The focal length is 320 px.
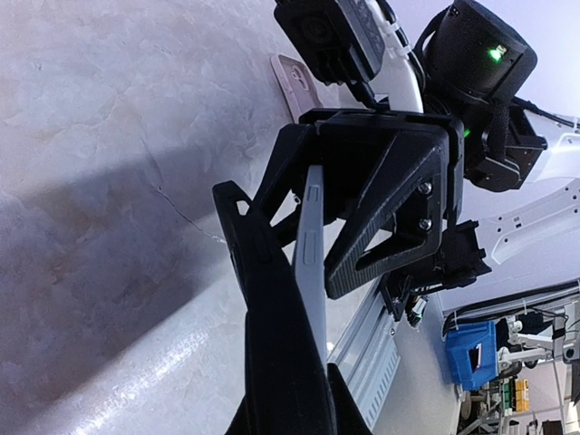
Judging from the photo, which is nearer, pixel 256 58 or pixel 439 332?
pixel 256 58

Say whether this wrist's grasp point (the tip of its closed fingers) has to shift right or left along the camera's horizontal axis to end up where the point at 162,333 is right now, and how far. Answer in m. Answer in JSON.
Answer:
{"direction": "left", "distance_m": 0.076}

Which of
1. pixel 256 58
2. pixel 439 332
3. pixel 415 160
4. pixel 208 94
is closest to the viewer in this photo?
pixel 415 160

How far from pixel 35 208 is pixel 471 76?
0.26m

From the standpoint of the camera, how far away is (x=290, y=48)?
1.387 ft

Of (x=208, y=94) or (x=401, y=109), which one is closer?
(x=401, y=109)

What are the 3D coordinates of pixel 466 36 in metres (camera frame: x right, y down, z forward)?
(0.109, -0.113, 0.157)

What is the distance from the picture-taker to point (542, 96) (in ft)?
1.52

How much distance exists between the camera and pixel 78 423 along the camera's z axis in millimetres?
110

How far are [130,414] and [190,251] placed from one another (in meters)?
0.11

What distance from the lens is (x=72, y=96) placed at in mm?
154

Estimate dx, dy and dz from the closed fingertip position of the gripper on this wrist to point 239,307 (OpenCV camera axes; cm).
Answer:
(-3.8, 1.4, 12.8)

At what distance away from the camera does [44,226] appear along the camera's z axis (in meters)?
0.13

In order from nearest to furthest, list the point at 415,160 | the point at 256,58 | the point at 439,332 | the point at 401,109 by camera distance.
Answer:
the point at 415,160 < the point at 401,109 < the point at 256,58 < the point at 439,332

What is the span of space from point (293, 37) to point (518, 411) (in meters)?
4.19

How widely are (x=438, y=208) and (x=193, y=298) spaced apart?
0.15 metres

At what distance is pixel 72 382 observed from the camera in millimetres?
117

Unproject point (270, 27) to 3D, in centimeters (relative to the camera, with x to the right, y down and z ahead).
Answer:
(-2.9, -26.4, 39.1)

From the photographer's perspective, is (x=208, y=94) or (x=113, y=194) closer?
(x=113, y=194)

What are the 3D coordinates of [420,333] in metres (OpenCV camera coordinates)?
(0.236, 0.211, 0.525)

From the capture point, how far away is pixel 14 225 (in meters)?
0.12

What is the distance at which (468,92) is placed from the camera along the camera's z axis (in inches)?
7.08

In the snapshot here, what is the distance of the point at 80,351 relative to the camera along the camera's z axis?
0.13 m

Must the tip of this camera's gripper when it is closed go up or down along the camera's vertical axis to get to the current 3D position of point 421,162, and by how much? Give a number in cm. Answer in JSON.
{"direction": "up", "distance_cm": 7.4}

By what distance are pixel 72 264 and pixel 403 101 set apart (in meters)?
0.19

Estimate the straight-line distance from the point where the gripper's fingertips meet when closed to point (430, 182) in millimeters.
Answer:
98

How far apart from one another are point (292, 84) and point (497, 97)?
0.847ft
